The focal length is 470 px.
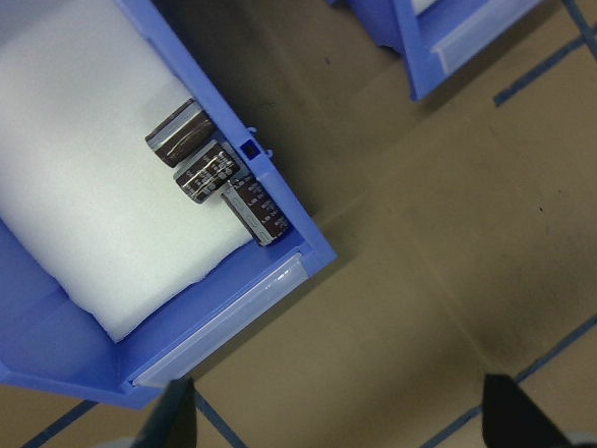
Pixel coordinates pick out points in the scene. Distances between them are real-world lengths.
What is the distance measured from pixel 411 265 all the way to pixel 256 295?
0.526 feet

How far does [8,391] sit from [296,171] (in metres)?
0.314

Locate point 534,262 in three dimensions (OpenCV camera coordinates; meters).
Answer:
(0.222, 0.036, 0.440)

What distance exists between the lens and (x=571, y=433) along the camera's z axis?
0.473 m

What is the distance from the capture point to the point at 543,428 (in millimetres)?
113

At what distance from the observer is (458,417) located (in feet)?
1.504

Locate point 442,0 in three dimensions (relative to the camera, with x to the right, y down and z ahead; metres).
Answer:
(0.111, -0.172, 0.357)

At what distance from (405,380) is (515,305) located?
0.413 feet

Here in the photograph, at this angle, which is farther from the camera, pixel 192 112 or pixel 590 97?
pixel 590 97

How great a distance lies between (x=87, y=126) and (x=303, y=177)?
0.174 meters

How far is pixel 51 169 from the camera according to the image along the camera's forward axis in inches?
14.01

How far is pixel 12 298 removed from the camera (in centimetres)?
32.0

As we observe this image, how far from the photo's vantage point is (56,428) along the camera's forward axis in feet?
1.383

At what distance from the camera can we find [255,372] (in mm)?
431

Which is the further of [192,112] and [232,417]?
[232,417]

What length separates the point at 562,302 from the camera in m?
0.449

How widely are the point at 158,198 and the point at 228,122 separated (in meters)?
0.134

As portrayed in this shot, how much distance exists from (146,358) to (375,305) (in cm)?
20.2

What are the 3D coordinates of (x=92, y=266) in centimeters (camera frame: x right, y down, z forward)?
(-16.2, 3.3, 37.0)

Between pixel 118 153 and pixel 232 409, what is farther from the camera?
pixel 232 409

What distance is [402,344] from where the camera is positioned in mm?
440
